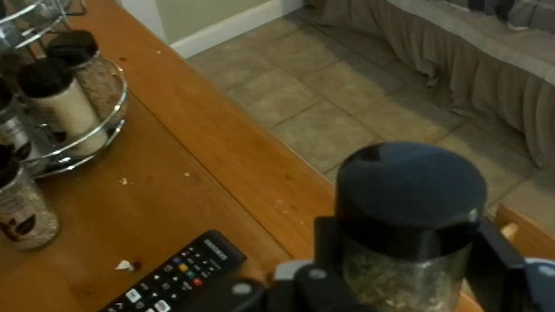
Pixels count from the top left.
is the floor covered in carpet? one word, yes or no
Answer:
No
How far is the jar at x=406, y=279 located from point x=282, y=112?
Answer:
180.3 cm
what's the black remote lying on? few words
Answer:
the wooden tabletop
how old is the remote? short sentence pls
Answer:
The photo can't tell me how old the remote is.
